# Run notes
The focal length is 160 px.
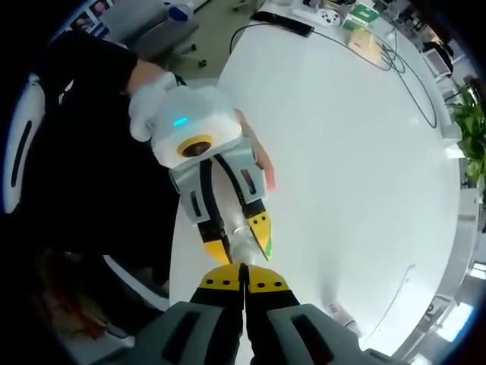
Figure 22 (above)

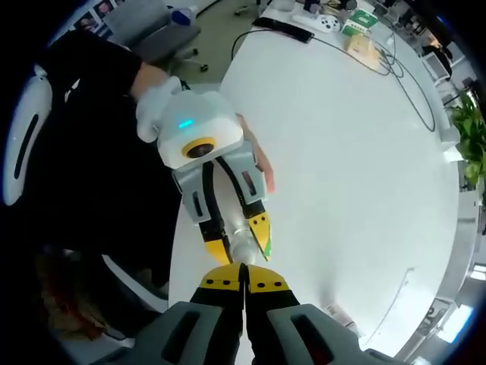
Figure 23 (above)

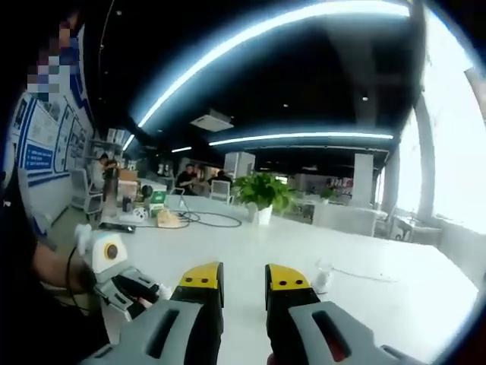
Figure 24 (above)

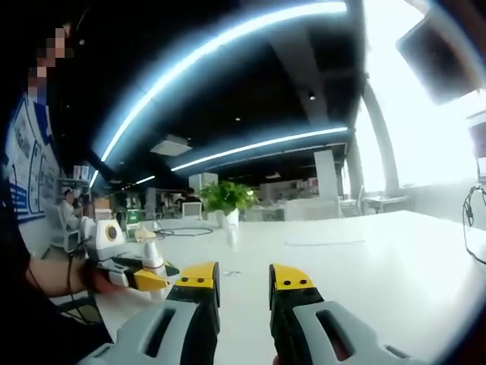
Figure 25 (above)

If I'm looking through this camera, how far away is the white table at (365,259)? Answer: 297mm
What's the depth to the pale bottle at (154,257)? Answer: 171mm
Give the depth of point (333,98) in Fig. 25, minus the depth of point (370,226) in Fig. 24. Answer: 1525mm
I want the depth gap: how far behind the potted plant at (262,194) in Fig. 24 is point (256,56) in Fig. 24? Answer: 864mm
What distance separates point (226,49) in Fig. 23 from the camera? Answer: 1103mm
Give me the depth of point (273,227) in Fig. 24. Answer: 962mm
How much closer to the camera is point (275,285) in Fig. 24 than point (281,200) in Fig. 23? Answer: 158mm
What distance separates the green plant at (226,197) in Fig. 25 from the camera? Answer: 953mm
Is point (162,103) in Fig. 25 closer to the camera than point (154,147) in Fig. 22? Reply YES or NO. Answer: NO
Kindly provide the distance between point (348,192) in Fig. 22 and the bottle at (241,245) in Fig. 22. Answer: 193mm
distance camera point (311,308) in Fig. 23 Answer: 53mm
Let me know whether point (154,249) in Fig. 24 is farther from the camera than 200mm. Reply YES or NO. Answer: YES
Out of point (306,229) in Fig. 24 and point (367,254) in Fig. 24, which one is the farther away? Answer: Point (306,229) in Fig. 24
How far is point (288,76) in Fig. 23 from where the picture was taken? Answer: 252mm
